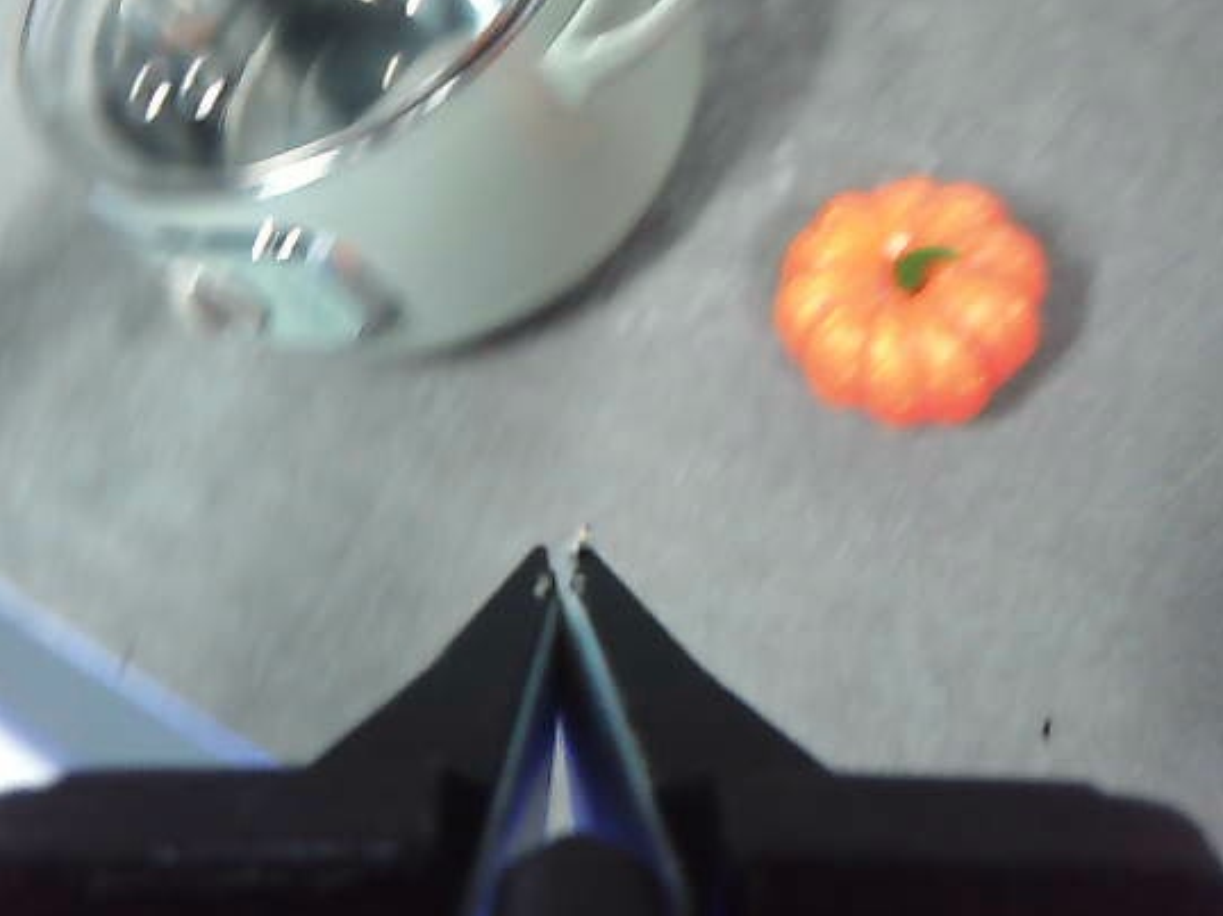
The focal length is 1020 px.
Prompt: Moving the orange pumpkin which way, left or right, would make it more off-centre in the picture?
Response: Right

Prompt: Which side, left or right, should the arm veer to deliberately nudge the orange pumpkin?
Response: Right

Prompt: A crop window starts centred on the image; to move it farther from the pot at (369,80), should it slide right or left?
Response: Right

